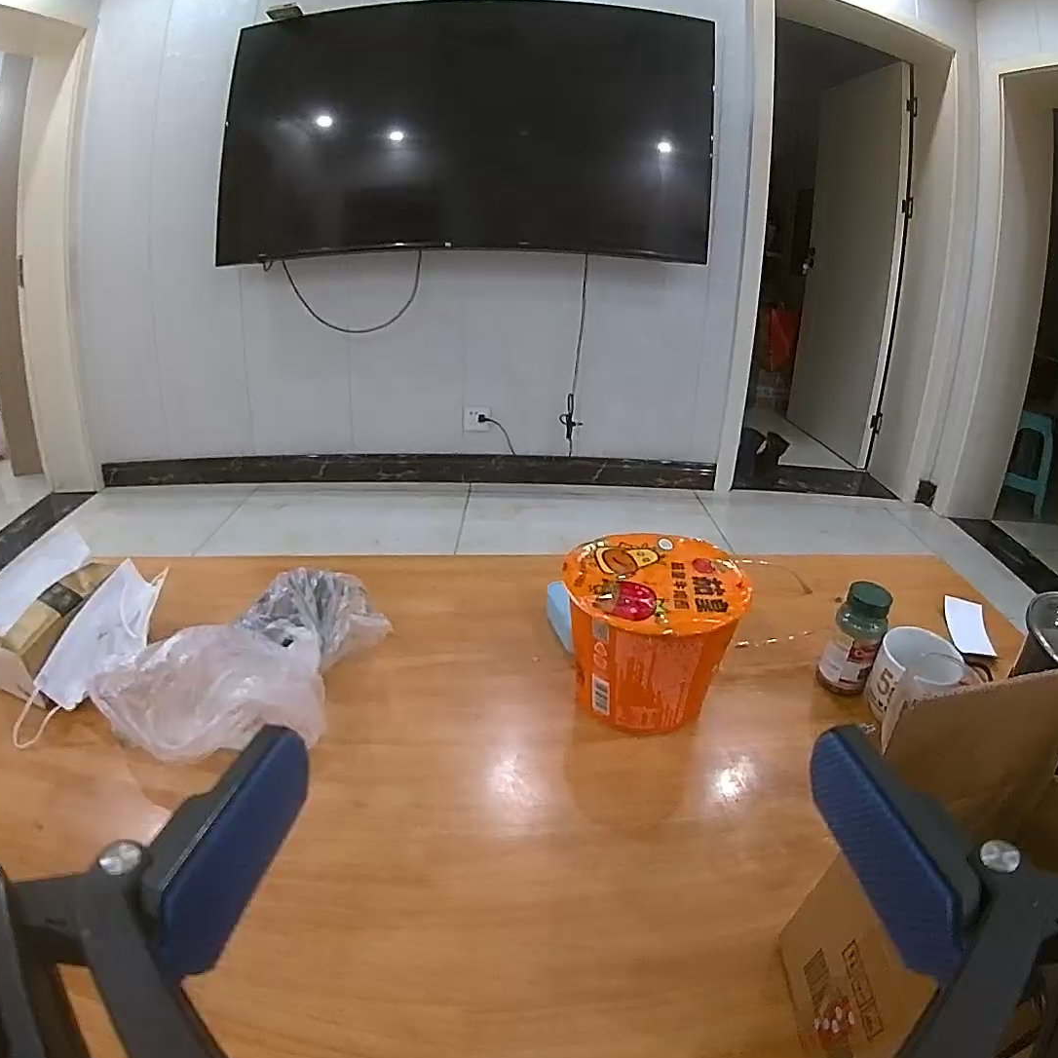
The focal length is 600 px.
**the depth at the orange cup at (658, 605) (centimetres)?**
40.6 cm

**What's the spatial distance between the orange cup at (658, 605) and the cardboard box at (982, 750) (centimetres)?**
23.6 cm

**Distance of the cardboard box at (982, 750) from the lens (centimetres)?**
22.0 cm

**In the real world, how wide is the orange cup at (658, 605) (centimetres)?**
11.3 cm

